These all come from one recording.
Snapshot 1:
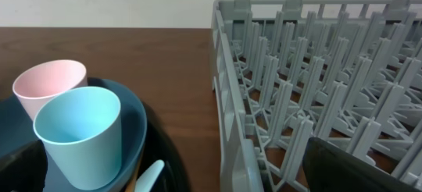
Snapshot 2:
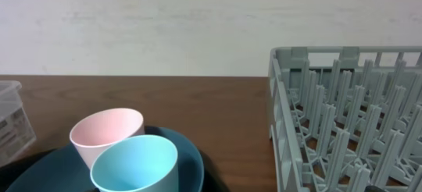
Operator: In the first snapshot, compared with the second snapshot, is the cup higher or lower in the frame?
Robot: higher
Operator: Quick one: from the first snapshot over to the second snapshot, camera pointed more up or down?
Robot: up
